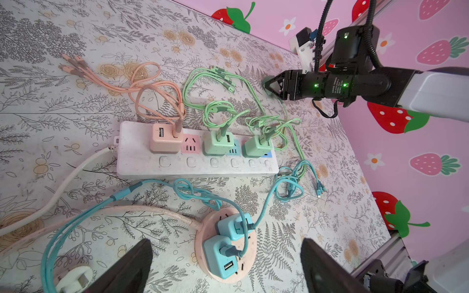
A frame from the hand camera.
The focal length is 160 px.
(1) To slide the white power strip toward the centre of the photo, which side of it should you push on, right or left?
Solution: left
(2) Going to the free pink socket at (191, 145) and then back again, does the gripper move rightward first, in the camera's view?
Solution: no
